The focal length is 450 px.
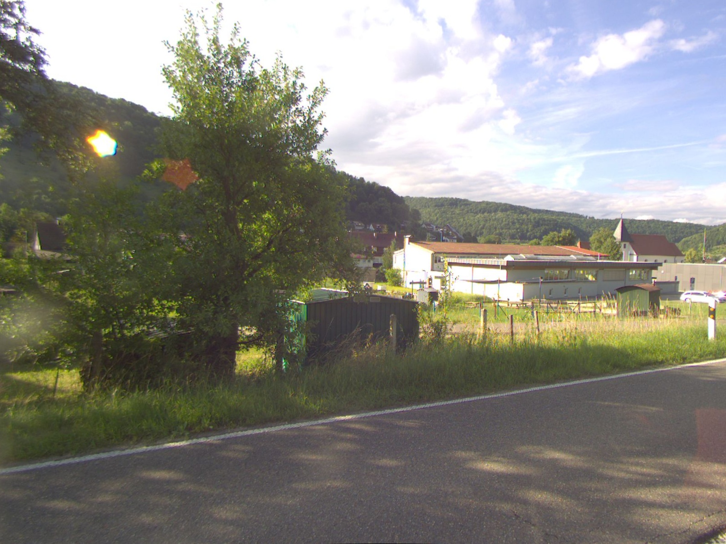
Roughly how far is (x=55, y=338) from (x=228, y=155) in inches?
131

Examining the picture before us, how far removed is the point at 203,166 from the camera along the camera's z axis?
22.5 feet

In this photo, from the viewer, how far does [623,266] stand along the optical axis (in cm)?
6702

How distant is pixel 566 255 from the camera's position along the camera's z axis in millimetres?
69212

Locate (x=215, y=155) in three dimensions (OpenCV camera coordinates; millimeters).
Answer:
(-2038, -1561, 6335)

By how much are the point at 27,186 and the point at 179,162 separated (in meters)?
1.69

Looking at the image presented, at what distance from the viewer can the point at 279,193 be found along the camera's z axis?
6.65m

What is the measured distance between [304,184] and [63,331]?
12.8 feet

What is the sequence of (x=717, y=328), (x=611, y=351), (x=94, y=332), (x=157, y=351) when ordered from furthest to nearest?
(x=717, y=328) > (x=611, y=351) > (x=157, y=351) > (x=94, y=332)

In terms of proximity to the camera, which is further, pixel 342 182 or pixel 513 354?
pixel 342 182

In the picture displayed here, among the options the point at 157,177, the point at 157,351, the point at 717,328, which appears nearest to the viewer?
the point at 157,351

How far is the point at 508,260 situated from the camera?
5594 cm

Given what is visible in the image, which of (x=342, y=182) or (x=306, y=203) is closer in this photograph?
(x=306, y=203)

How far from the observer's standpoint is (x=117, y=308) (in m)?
6.52

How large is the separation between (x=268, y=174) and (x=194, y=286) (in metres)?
1.87

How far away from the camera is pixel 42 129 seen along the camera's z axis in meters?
7.26

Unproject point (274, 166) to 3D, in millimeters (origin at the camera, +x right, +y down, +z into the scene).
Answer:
(-1362, -1579, 7031)

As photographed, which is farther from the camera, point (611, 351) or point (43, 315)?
point (611, 351)

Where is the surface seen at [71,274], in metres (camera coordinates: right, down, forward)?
(-3.86, 0.04, 6.13)

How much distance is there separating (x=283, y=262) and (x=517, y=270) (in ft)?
184

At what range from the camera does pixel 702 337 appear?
9.14 m

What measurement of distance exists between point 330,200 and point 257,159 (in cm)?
118

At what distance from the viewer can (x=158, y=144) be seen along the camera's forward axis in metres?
5.52
